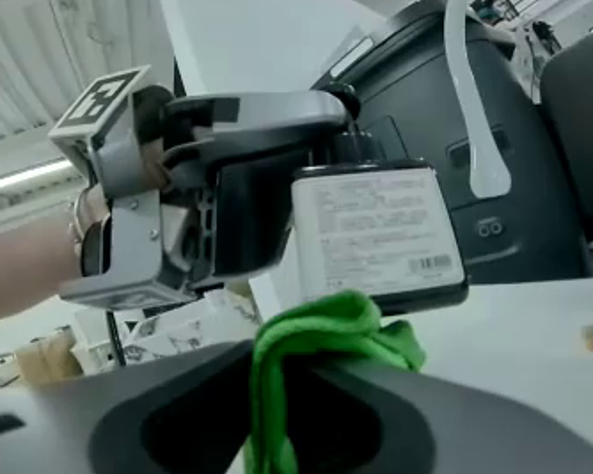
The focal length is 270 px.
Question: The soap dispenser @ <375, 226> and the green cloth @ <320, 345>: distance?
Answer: Around 4.7 cm.

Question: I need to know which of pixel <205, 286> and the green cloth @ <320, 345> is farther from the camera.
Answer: Pixel <205, 286> is more distant.

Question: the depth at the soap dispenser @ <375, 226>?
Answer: I'd estimate 9.8 cm.

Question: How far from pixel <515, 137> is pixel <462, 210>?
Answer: approx 17.9 cm

